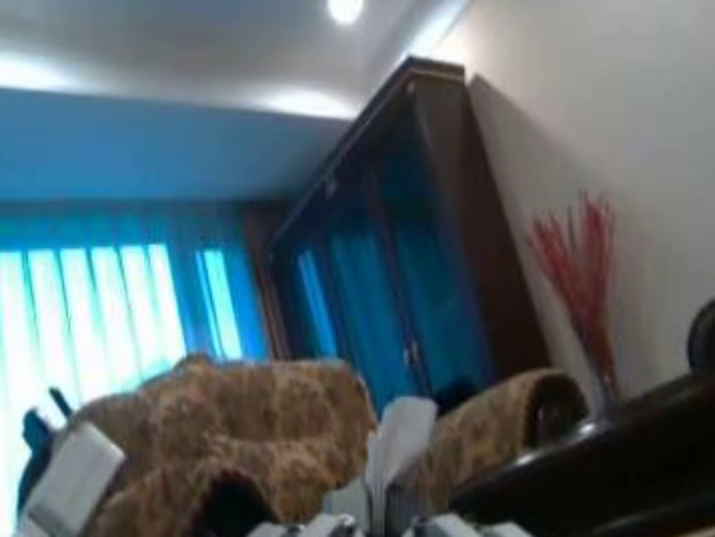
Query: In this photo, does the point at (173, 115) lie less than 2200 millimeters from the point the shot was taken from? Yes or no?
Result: no
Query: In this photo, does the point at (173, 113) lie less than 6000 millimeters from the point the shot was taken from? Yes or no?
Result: yes
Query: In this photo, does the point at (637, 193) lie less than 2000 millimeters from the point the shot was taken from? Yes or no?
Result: no
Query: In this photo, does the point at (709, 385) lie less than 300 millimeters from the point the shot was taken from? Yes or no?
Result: no
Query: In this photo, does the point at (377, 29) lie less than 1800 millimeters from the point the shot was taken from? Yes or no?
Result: no
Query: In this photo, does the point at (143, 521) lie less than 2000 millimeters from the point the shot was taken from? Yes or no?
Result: yes
